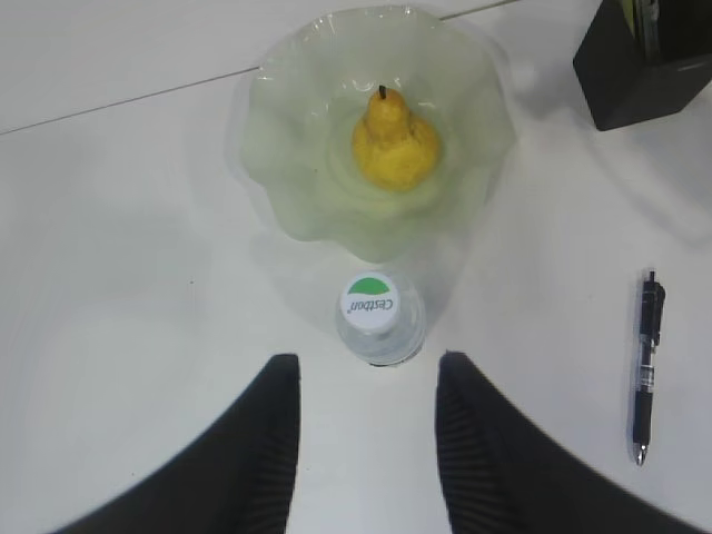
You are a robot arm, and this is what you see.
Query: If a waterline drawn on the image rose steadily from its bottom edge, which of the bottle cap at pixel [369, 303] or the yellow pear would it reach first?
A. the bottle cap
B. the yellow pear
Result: A
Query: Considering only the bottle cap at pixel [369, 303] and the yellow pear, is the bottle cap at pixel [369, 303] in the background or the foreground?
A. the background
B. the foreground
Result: B
